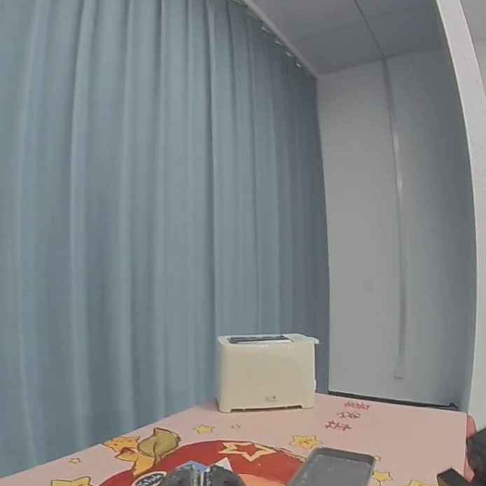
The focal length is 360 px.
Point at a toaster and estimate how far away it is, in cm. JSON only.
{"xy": [262, 369], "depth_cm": 78.8}
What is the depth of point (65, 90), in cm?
110.2
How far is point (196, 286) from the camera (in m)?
1.635
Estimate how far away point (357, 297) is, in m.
2.743
